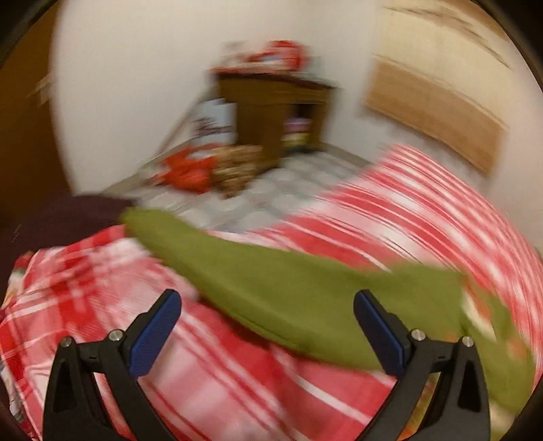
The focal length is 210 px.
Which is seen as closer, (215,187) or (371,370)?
(371,370)

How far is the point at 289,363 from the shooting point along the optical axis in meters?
0.14

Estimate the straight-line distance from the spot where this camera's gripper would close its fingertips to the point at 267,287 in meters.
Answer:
0.05

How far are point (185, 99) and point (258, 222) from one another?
3.571ft

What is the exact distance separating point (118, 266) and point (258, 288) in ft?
0.45

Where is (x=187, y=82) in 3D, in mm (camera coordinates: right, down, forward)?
(-572, -1083, 1156)

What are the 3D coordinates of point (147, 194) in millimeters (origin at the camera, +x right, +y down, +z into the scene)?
(-834, -254, 1281)

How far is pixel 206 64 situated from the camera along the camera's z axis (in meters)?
1.16

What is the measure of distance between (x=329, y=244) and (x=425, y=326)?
158 millimetres

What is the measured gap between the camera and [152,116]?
1133 mm

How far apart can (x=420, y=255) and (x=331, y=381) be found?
229 millimetres

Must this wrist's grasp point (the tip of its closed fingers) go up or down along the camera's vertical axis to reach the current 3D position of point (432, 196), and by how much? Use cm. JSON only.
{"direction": "up", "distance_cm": 12.9}

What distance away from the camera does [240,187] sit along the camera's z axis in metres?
1.39

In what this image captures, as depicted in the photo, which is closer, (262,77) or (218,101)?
(262,77)

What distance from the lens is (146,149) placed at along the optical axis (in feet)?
4.10

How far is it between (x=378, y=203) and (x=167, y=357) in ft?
1.31

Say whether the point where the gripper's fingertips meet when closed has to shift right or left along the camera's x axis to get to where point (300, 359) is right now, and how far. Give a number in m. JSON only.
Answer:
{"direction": "right", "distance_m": 0.028}

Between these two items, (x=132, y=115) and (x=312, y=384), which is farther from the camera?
(x=132, y=115)

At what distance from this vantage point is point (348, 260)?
0.23 m

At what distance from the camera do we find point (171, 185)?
4.444ft

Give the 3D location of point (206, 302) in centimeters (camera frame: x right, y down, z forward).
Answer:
(-5.1, 6.2, 16.7)

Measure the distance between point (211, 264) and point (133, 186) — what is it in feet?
4.99

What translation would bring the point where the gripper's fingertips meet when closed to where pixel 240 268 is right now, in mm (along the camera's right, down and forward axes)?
(-22, 0, 56)

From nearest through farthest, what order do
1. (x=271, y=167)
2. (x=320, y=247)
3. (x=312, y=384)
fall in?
(x=312, y=384) → (x=320, y=247) → (x=271, y=167)

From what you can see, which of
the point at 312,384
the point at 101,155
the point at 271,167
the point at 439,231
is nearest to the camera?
the point at 312,384

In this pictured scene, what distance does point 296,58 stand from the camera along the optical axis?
1.44 metres

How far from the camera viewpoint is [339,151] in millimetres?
2111
